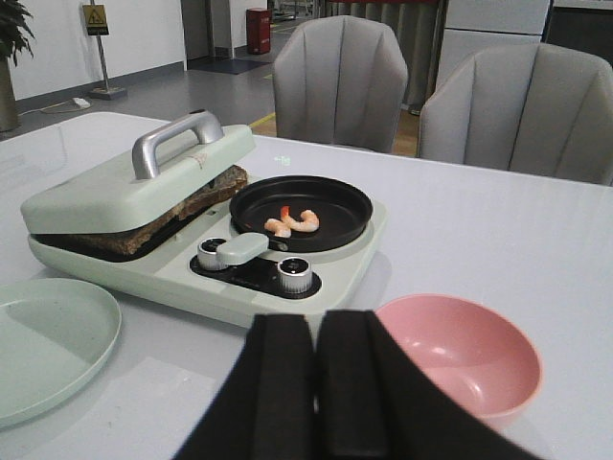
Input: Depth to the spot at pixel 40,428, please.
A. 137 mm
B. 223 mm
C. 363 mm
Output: C. 363 mm
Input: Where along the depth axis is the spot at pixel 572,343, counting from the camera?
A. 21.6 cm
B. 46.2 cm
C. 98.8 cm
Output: B. 46.2 cm
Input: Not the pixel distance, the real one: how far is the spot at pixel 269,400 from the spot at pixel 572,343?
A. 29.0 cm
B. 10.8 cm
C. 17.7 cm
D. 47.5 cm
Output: D. 47.5 cm
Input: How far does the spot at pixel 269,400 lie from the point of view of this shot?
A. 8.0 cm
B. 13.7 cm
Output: A. 8.0 cm
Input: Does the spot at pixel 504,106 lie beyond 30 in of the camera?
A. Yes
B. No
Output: A. Yes
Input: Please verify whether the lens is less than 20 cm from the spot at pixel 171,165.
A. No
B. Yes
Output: A. No
